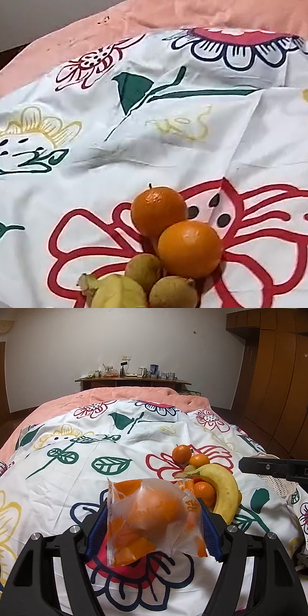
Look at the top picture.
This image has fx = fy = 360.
**Give the depth of the surface at (x=61, y=184) relative to the camera. Answer in centimetres. Answer in JSON.**
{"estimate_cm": 32.0}

**From where this photo was taken, how far away is the surface at (x=156, y=206) in centimetres? Answer in JSON.**
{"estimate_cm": 24.2}

**Camera-to-surface at (x=251, y=175) range in centimetres? Answer in JSON.**
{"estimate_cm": 27.0}

**Work out which of the surface at (x=186, y=88) and the surface at (x=52, y=175) is closer to the camera. Answer in JSON.**
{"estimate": "surface at (x=52, y=175)"}

**Identify whichever of the surface at (x=192, y=212) and the surface at (x=42, y=144) lies farther from the camera. Answer in JSON.**
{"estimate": "surface at (x=42, y=144)"}

**What's the spatial distance between the surface at (x=186, y=88) and the surface at (x=251, y=175) in centimetres? Answer in JSON.**
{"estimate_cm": 22.9}

**I'm wondering how far the surface at (x=61, y=184) is from the surface at (x=192, y=212). Answer in centimetres. Answer in JSON.**
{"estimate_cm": 12.7}

